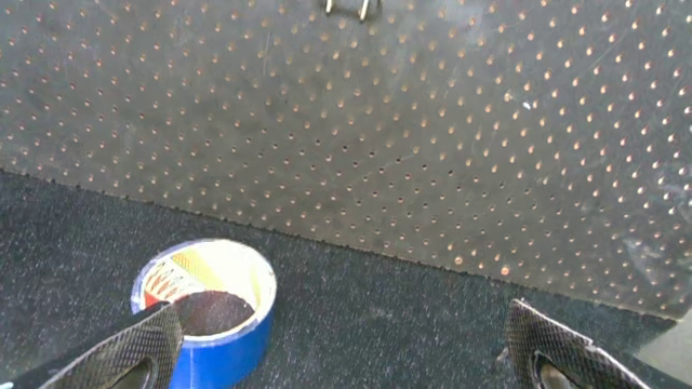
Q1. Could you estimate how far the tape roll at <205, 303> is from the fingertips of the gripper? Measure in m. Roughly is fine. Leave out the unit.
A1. 0.23

